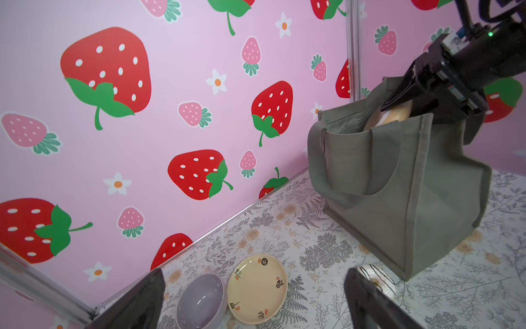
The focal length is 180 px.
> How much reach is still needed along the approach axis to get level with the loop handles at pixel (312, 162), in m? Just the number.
0.289
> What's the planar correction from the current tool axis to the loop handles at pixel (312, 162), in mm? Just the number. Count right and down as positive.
118, 72
